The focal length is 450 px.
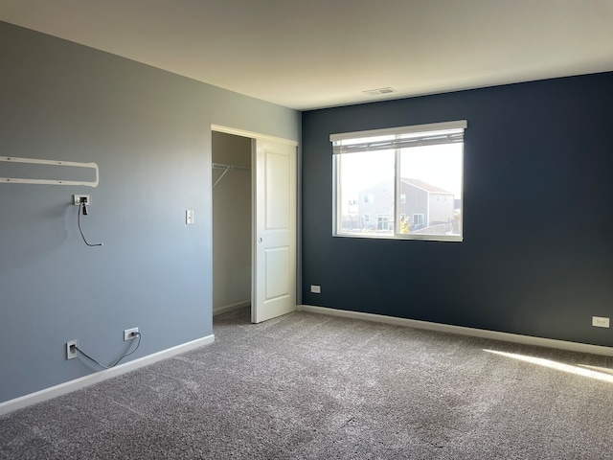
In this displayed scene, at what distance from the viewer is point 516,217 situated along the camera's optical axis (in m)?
4.20

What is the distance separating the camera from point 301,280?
5.57 m

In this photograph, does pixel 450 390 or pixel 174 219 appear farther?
pixel 174 219

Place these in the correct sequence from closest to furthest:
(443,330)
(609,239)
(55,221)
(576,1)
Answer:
(576,1) < (55,221) < (609,239) < (443,330)

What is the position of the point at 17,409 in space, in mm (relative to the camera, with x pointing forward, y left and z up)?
(2838, 1829, -1137)

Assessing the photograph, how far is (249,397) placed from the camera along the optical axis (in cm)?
304

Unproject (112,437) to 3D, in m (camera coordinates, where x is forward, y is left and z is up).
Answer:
(2.53, 1.09, -1.17)

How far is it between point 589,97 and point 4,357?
191 inches

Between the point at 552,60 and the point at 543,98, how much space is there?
619 millimetres

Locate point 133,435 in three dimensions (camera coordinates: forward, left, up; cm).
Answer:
(255, 98, -117)

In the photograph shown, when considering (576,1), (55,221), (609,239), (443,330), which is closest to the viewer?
(576,1)

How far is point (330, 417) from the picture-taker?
2.75 meters

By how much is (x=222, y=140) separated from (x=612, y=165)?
3.97 m

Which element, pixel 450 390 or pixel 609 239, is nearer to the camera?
pixel 450 390

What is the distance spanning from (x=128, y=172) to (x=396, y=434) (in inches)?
105

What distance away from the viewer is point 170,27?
281 centimetres

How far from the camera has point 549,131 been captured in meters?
4.04

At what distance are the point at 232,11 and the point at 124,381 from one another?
265 cm

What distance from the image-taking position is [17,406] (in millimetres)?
2846

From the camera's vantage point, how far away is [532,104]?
410 centimetres

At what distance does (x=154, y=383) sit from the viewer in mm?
3275

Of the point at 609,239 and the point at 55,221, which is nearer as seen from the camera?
the point at 55,221

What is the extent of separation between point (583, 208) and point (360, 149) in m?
2.28
